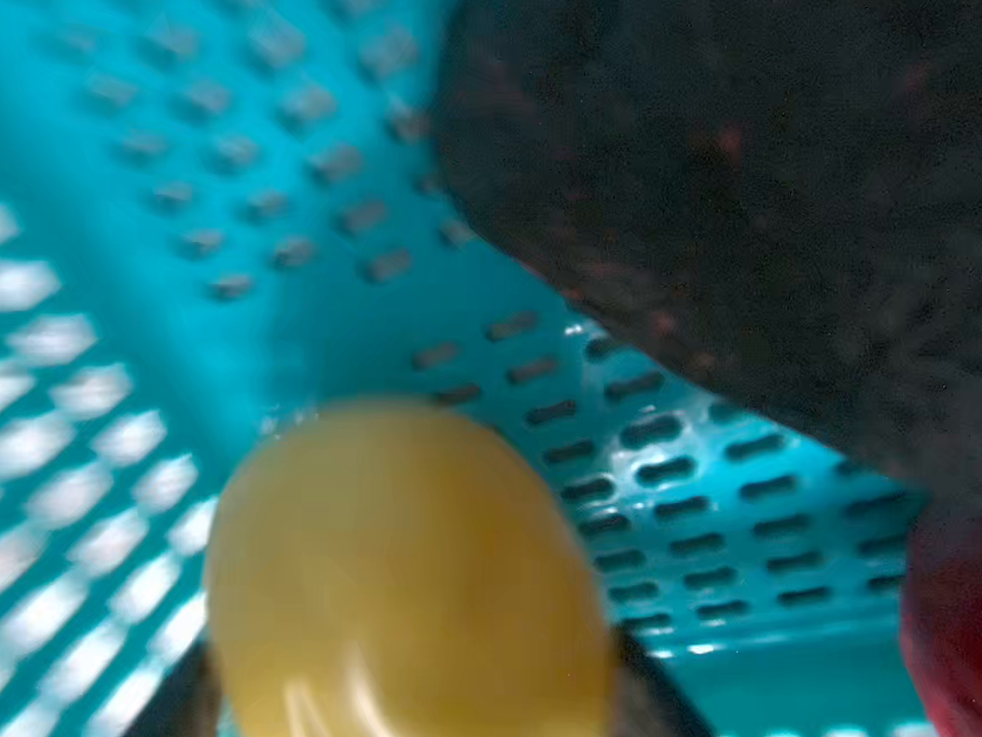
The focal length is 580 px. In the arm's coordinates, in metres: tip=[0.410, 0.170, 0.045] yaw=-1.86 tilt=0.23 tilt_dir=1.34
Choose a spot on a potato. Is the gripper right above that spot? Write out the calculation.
Potato: at (411, 558)
Going straight down, the gripper lands at: (404, 671)
Error right in the picture ≈ 0.003 m
Error up in the picture ≈ 0.029 m
Picture right, in the arm's axes = (cos(yaw), sin(yaw)) = (cos(-1.86), sin(-1.86)) = (-0.285, -0.958)
Picture up, in the arm's axes = (-sin(yaw), cos(yaw)) = (0.958, -0.285)
Move = error right × picture right + error up × picture up = 0.003 × (-0.285, -0.958) + 0.029 × (0.958, -0.285) = (0.027, -0.011) m
Target = tip + move = (0.410, 0.170) + (0.027, -0.011) = (0.437, 0.159) m
Distance to move = √(0.027² + (-0.011)²) = 0.029 m
Lined up (within 0.02 m)? 0.029 ≥ 0.02, so no
